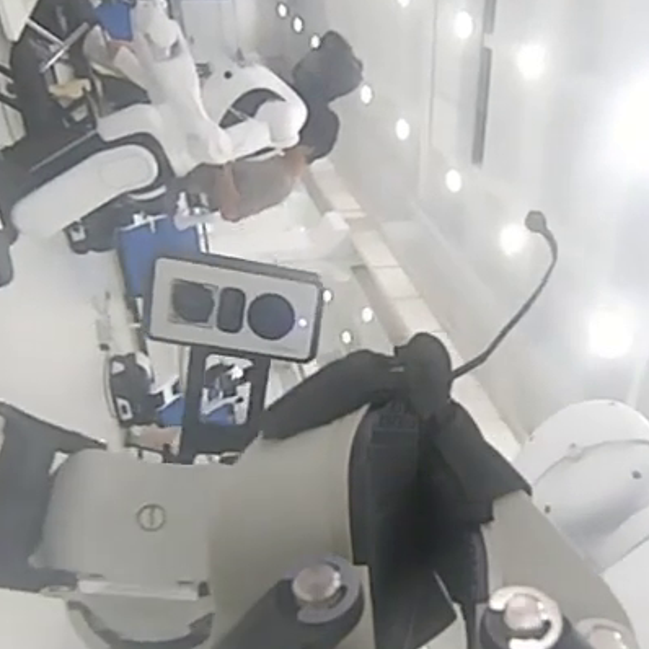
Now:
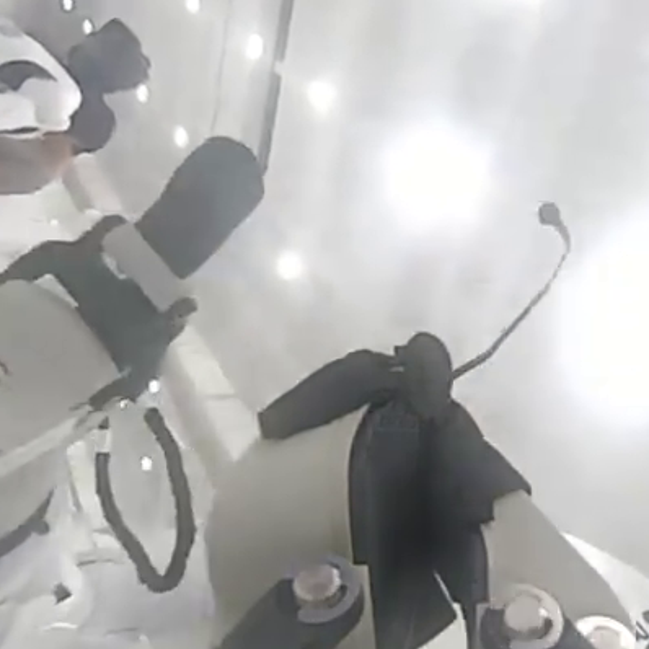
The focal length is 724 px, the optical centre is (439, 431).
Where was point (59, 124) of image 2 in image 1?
[290, 140]
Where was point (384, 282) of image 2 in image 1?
[605, 245]
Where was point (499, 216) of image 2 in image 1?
out of view
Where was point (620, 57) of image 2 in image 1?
out of view
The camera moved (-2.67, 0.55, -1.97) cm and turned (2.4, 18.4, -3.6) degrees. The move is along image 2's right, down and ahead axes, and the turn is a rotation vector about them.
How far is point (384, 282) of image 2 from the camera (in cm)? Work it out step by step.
Same point in image 1: (605, 245)
Lens distortion: small
Without the rotation = (605, 245) rotated by (-2.4, -18.4, 3.6) degrees = (379, 284)
Parallax in x = 379 - 384 = -5 px, too small to triangulate
Depth: about 546.9 cm
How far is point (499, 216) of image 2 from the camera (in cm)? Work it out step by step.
Same point in image 1: out of view, so can't triangulate
Depth: about 485.5 cm
